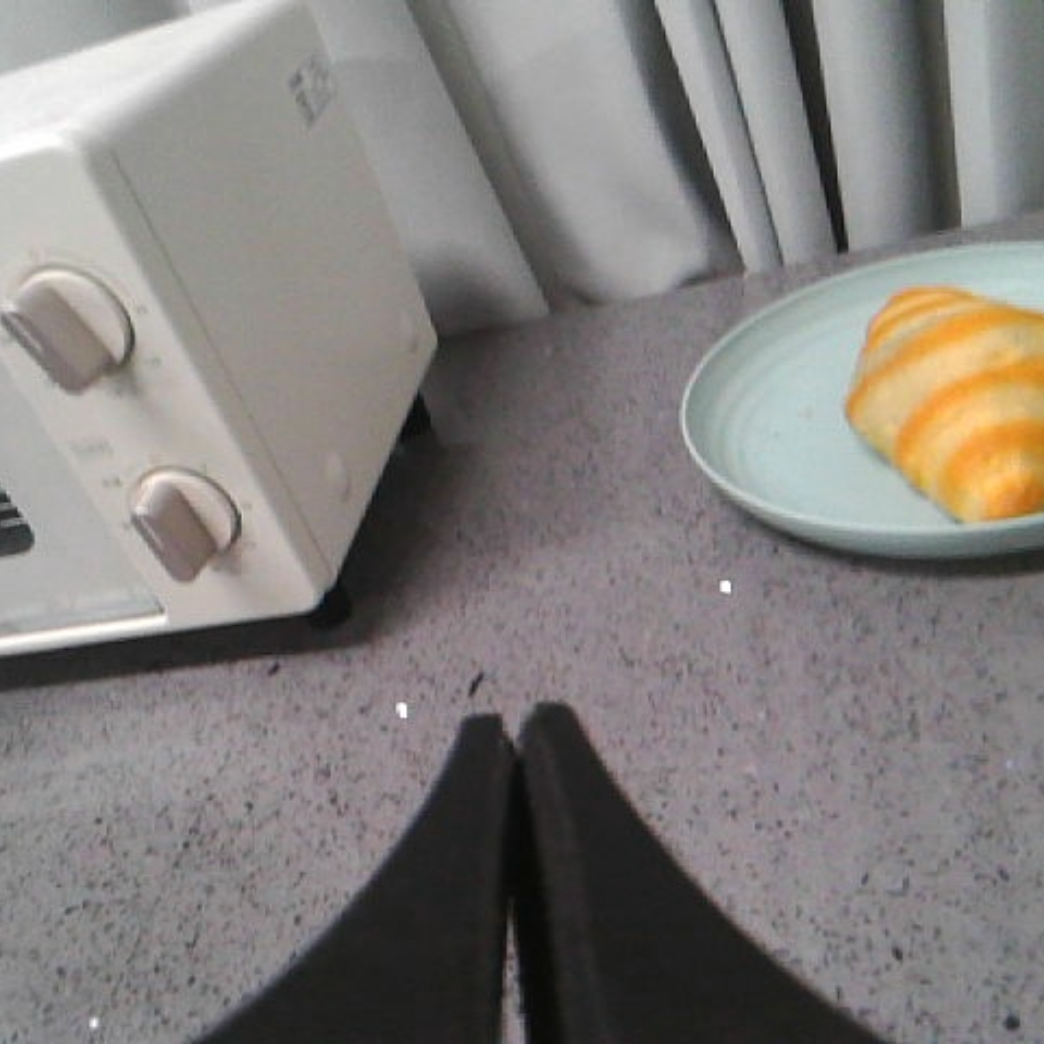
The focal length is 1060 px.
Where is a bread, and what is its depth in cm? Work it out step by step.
Position in the image: (971, 392)
Opposite edges: (938, 504), (1000, 302)
Size in pixels = √((1000 - 938)² + (504 - 302)²) = 211 px
Real size ≈ 7.4 cm
Depth = focal length · real size / size in pixels = 1060 · 7.4 / 211 = 37.2 cm
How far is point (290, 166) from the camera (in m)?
0.410
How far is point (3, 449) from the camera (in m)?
0.375
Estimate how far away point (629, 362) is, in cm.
53.3
